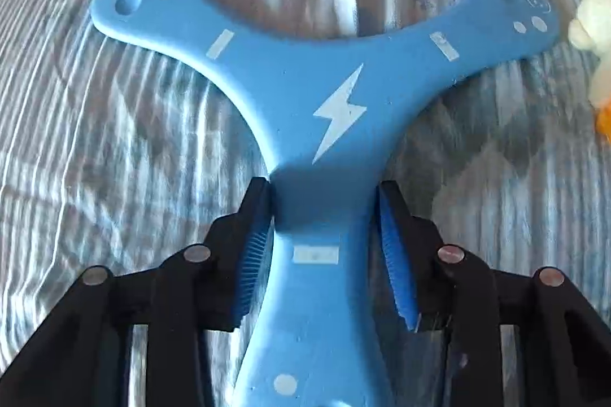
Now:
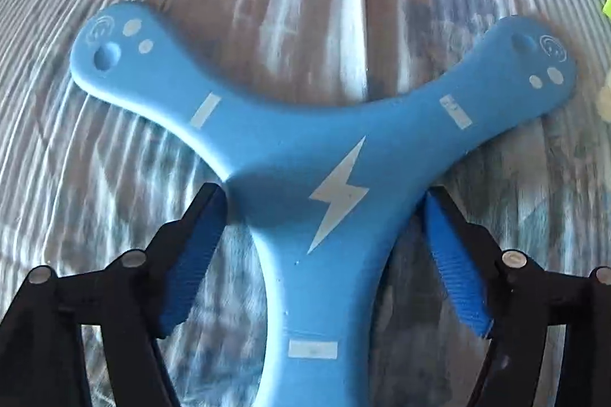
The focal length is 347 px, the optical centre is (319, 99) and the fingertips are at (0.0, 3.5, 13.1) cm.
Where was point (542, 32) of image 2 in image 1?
out of view
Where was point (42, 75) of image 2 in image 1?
[59, 25]
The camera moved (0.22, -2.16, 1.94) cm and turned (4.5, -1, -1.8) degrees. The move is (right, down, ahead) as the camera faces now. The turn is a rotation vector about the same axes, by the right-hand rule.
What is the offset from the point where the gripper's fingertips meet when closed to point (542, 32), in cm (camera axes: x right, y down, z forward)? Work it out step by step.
In image 1: out of view, so can't triangulate
Depth ≈ 14.9 cm
Right of the camera ≈ 11.4 cm
Down from the camera ≈ -3.4 cm
Offset = (right, down, depth) - fingertips = (11.4, -3.4, 14.9) - (0.0, 3.5, 13.1) = (11.4, -6.9, 1.8) cm
Would closing now pinch that exact spot? no
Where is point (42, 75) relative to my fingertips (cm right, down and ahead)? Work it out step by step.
In image 1: (59, 25)
Lens distortion: too large to triangulate
Depth ≈ 14.4 cm
Right of the camera ≈ -15.2 cm
Down from the camera ≈ -1.3 cm
Offset = (right, down, depth) - fingertips = (-15.2, -1.3, 14.4) - (0.0, 3.5, 13.1) = (-15.2, -4.8, 1.3) cm
Would closing now pinch that exact spot? no
